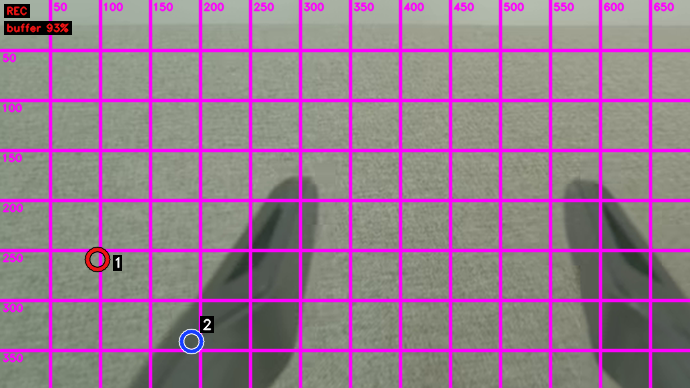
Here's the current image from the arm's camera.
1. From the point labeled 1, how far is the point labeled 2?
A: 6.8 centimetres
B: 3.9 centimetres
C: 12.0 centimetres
C: 12.0 centimetres
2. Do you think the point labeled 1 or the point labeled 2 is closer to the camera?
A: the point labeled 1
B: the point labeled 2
B: the point labeled 2
